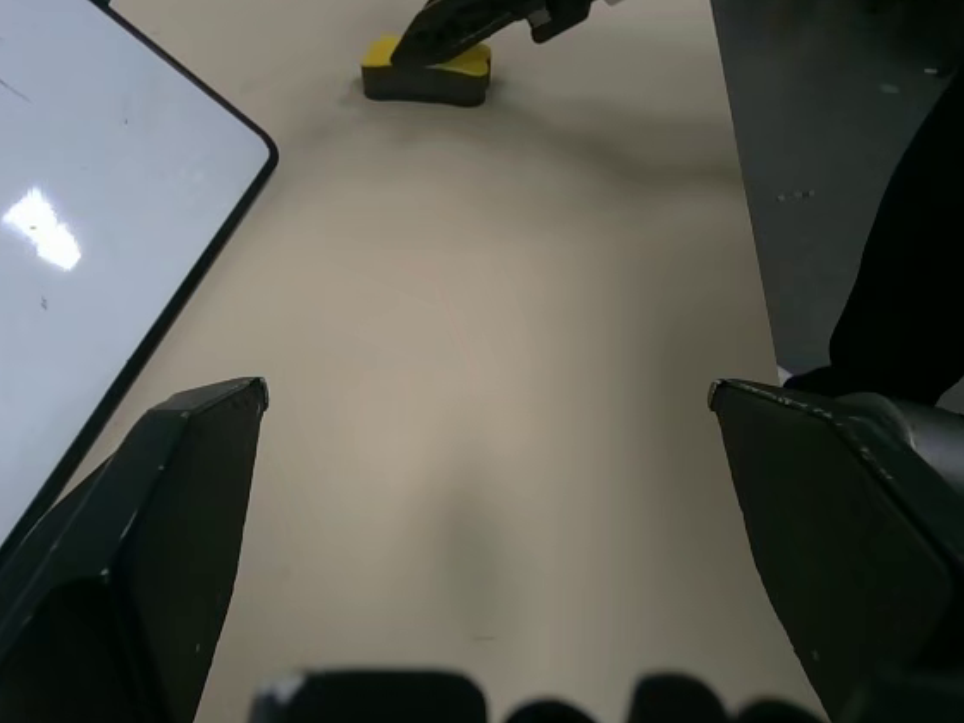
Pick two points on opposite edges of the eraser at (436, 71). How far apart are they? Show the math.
Physical size ≈ 6.7 cm
Edges: (362, 67), (489, 75)
Apparent size = √((489 - 362)² + (75 - 67)²) = 127 px
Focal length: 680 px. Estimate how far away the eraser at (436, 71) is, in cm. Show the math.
Depth = focal length · physical size / apparent size = 680 · 6.7 / 127 = 35.9 cm
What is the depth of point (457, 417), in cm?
21.8
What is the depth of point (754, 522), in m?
0.092
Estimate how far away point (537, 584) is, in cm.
17.9
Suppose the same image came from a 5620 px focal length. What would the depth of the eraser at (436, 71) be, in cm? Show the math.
Depth = focal length · physical size / apparent size = 5620 · 6.7 / 127 = 296.5 cm
